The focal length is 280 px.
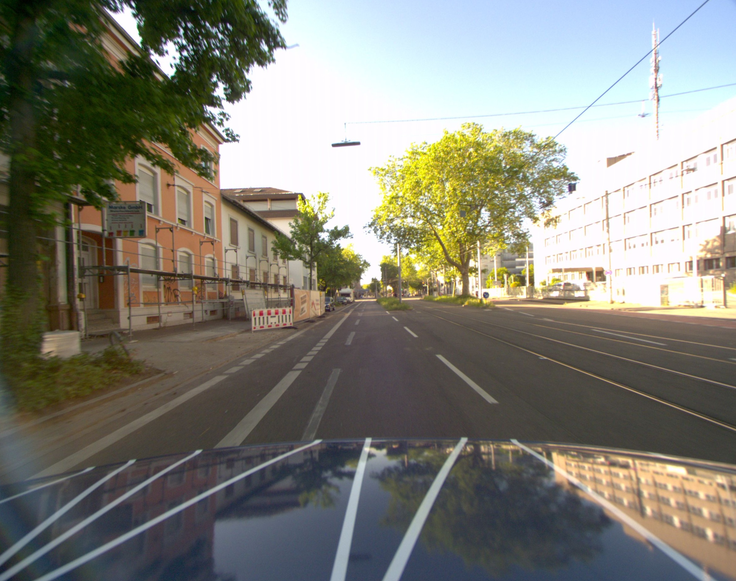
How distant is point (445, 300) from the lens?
128ft

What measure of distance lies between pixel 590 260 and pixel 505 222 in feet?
136

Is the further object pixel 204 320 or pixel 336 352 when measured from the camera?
pixel 204 320

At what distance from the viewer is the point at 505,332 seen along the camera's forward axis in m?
11.0

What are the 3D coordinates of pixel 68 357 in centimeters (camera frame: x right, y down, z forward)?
(-588, 131, 553)

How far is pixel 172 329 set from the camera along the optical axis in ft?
42.6

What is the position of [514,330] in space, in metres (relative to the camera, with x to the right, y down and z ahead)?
(5.97, 1.62, 11.45)

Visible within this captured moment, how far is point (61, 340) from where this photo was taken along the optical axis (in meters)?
5.60

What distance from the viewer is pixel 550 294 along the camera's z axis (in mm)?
40034

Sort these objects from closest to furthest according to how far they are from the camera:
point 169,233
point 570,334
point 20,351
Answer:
1. point 20,351
2. point 570,334
3. point 169,233

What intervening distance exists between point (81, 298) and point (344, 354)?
28.2ft

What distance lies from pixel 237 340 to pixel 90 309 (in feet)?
17.4

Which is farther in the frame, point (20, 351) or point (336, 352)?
point (336, 352)

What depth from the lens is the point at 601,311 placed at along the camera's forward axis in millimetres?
19596

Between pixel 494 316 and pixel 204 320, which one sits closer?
pixel 204 320

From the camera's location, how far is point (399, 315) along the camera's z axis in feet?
66.6

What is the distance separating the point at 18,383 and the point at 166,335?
25.9 feet

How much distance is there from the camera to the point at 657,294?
795 inches

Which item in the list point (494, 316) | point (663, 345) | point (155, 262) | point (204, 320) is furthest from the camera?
point (494, 316)

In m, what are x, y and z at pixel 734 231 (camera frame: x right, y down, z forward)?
(45.87, -7.30, 35.46)

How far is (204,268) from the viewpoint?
1605cm

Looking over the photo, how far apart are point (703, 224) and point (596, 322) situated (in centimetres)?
4530

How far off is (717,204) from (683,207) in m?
4.25
